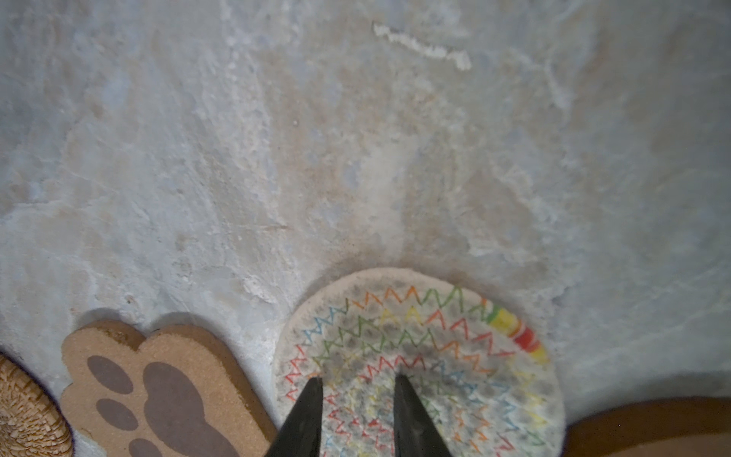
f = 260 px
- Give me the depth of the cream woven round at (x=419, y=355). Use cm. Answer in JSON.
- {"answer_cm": 9.0}
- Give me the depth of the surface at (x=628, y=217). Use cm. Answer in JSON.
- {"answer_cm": 7.2}
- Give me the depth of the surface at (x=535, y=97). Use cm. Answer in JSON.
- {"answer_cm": 6.8}
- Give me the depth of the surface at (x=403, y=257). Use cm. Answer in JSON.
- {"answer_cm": 8.8}
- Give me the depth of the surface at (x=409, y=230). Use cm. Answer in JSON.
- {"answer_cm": 8.5}
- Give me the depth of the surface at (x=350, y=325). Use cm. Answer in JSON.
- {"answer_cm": 9.3}
